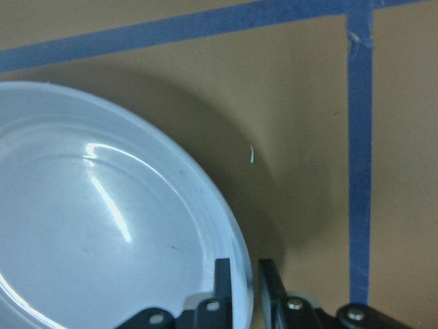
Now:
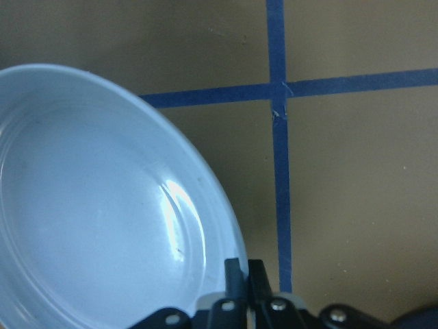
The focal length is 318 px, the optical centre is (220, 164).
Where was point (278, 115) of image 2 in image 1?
[357, 40]
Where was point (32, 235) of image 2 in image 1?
out of view
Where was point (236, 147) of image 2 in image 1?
[288, 98]
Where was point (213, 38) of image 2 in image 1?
out of view
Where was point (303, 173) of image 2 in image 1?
[395, 137]
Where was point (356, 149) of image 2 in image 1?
out of view
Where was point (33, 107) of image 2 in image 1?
out of view
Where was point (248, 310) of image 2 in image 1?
on the gripper
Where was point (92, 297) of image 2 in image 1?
out of view
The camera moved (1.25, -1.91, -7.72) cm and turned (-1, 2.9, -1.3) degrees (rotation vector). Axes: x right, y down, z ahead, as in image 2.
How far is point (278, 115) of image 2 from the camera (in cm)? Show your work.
Match in image 1: (357, 40)
Lens distortion: small
Corrected for the turn = (357, 40) rotated by (1, -2.9, 1.3) degrees = (342, 39)
Shift in y = 39 - 115 = -76 px
Pixels from centre = 39 - 164 = -125 px
Depth = (focal length · move down - pixels from centre · move ahead) / shift = (318 · (-1.91) - (-125) · (-7.72)) / (-76) = (-607.38 - 965) / (-76) = -1572.38 / (-76) = 20.7 cm
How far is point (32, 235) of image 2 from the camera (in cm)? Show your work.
Match in image 1: out of view, so can't triangulate
Estimated depth ≈ 18.9 cm
